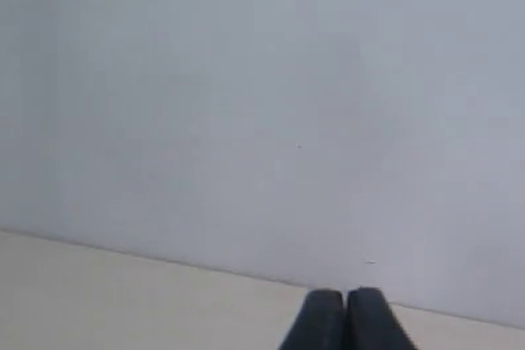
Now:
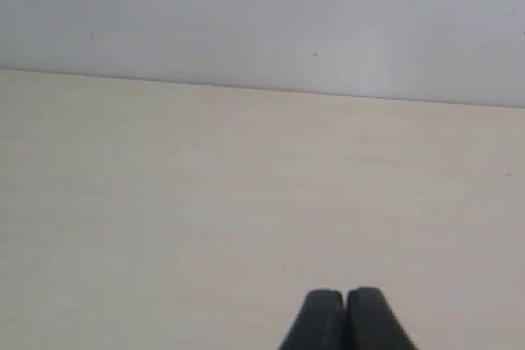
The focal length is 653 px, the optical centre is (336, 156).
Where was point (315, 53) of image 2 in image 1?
[370, 264]
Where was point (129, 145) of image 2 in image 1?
[188, 345]
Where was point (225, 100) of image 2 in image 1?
[281, 300]
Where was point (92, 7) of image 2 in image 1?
[172, 202]
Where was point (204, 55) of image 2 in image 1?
[266, 253]
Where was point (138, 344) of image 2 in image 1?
out of view
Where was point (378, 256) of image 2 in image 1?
out of view
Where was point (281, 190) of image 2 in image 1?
out of view
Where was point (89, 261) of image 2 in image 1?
out of view
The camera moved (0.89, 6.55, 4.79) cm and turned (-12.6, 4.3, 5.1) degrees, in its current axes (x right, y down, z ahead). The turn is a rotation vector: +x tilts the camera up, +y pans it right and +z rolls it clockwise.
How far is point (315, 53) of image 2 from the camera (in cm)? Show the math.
Same point in image 1: (370, 264)
Lens distortion: small
Without the rotation = (370, 264) rotated by (12.6, -4.3, -5.1) degrees = (324, 118)
Parallax in y = 118 - 53 = 65 px
Pixels from centre = 118 - 156 = -38 px
Depth = (focal length * move down - pixels from centre * move ahead) / parallax = (653 * 6.55 - (-38) * 4.79) / 65 = (4277.15 - (-182.02)) / 65 = 4459.17 / 65 = 68.6 cm
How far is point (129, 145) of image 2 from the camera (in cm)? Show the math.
Same point in image 1: (188, 345)
Lens distortion: small
Without the rotation = (188, 345) rotated by (12.6, -4.3, -5.1) degrees = (153, 213)
Parallax in y = 213 - 145 = 68 px
Pixels from centre = 213 - 156 = 57 px
Depth = (focal length * move down - pixels from centre * move ahead) / parallax = (653 * 6.55 - 57 * 4.79) / 68 = (4277.15 - 273.03) / 68 = 4004.12 / 68 = 58.9 cm
